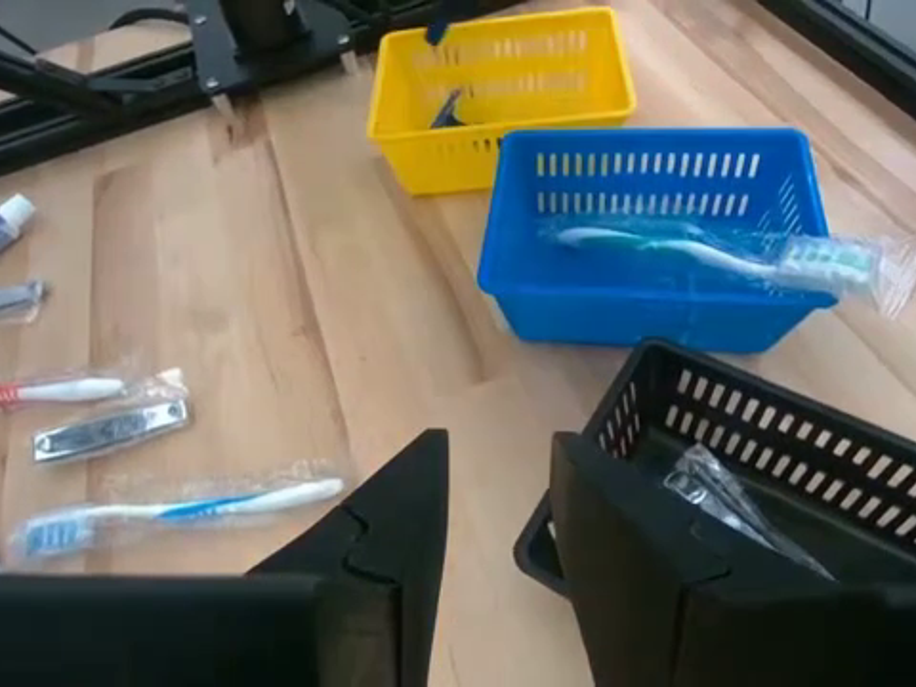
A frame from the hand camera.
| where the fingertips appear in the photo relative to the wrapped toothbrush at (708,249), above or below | Below |
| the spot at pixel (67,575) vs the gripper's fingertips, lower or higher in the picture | Lower |
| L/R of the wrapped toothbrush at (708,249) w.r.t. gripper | Right |
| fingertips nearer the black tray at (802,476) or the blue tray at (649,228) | The black tray |
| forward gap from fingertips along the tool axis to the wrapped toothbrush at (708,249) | 7.4 inches |
